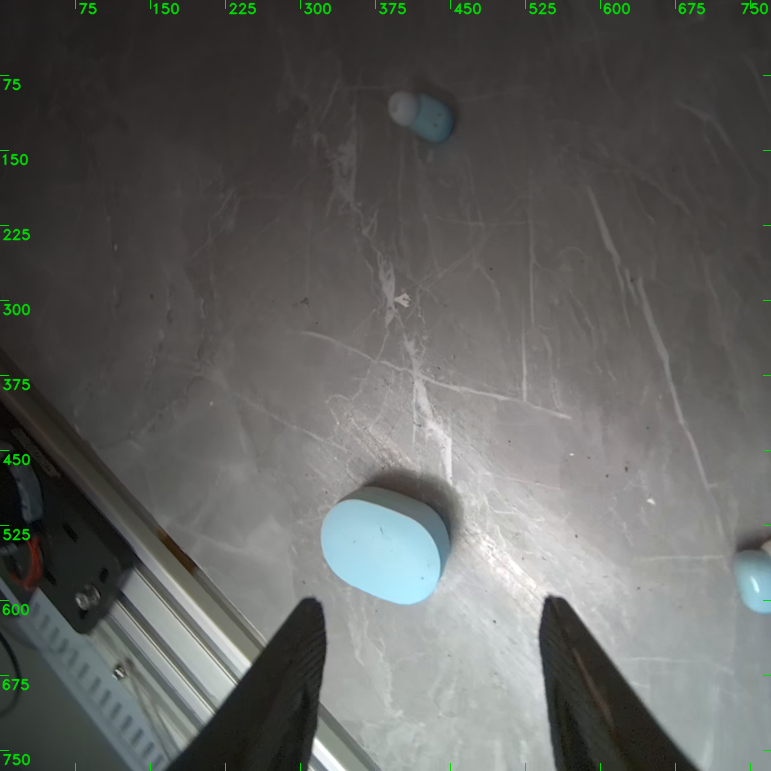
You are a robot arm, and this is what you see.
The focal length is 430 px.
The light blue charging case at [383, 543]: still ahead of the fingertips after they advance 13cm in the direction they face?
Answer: no
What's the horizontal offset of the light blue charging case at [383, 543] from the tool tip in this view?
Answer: left 1.9cm
